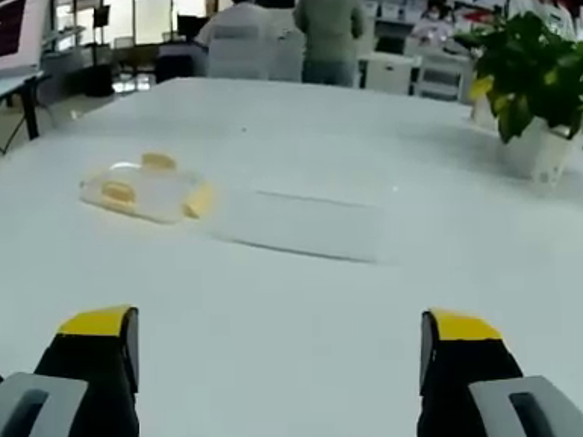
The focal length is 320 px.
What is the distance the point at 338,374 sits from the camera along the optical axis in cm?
21.4

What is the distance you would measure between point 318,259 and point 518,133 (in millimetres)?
453

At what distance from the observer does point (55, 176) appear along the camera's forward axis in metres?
0.42

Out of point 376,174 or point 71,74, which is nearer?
point 376,174

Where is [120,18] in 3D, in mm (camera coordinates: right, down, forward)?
(-3159, -3597, 4436)

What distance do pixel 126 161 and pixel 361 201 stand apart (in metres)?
0.38

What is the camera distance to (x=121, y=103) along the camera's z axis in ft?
2.70

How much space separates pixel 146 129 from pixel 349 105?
1.867 feet

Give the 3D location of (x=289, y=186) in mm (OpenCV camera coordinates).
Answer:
(-2, -44, 444)

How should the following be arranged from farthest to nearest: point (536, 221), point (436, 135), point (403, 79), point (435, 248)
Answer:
point (403, 79) > point (436, 135) > point (536, 221) > point (435, 248)

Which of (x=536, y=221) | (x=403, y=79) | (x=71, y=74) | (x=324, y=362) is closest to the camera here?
(x=324, y=362)

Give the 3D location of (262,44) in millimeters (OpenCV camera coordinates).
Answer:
(-132, -829, 1369)

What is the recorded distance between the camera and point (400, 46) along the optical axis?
14.800 ft

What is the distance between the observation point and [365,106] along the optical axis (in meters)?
0.88

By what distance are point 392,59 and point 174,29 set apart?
13.112 ft

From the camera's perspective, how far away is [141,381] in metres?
0.19

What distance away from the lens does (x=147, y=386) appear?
7.44 inches

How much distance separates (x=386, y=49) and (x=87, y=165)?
5237mm

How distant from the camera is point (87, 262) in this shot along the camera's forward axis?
0.28 meters

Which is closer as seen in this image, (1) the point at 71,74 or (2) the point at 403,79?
(2) the point at 403,79

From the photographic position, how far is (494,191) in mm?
464

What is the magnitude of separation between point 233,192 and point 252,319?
209 mm

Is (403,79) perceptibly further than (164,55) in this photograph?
No
